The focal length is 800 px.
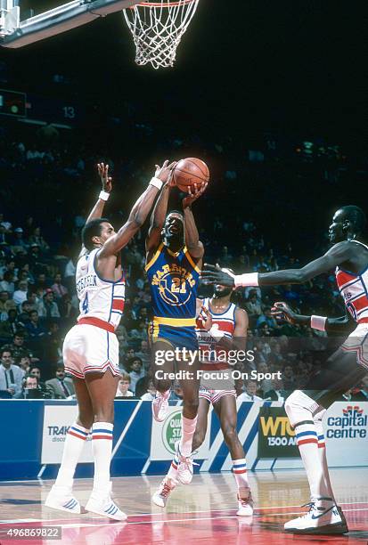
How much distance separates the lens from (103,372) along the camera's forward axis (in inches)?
265

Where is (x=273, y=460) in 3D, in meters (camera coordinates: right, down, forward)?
(1.50, 3.18, 13.57)

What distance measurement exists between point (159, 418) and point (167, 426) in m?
4.69

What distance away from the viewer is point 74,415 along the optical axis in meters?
11.6

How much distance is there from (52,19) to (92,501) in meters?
4.63

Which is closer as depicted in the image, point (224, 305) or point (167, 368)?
point (167, 368)

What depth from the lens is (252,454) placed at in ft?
43.9

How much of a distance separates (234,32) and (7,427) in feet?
49.6

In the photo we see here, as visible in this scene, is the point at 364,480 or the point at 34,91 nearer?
the point at 364,480

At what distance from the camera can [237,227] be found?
22516 millimetres

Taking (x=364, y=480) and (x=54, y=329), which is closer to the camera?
(x=364, y=480)

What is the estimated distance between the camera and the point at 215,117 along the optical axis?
24.9m

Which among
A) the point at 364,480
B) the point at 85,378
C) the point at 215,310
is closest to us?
the point at 85,378

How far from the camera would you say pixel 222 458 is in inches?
512

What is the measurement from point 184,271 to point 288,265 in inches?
583

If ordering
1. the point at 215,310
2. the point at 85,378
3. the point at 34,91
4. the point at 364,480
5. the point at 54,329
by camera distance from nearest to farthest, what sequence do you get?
the point at 85,378 < the point at 215,310 < the point at 364,480 < the point at 54,329 < the point at 34,91

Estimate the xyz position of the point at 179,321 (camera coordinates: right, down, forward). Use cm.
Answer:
(-4, 47, 763)

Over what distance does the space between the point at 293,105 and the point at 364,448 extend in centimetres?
1440

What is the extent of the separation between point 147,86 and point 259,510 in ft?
57.6

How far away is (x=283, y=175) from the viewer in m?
25.6

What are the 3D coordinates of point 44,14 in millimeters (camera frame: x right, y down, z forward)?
(-1389, -2577, 8031)

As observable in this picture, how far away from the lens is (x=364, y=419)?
14.6 meters

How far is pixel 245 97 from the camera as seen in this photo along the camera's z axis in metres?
25.4
